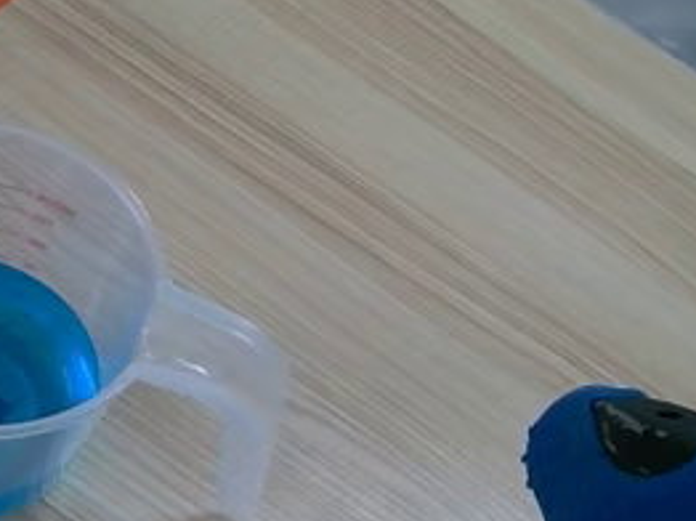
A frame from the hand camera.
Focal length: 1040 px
Prompt: What's the camera depth reading for the surface at x=346, y=46, in millimetres?
Response: 477 mm

Prompt: What's the spatial distance between the surface at x=421, y=272 and the surface at x=591, y=123, in millimetres?
Response: 142 mm

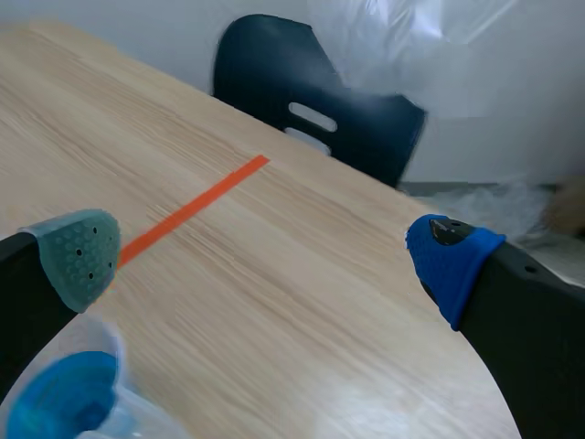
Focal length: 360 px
Prompt: What's the camera depth reading for the surface at x=153, y=295, in millimetres?
Response: 341 mm

Prompt: What's the spatial distance between the surface at x=510, y=126 and the surface at x=288, y=173, in millimetres?
Response: 1149 mm

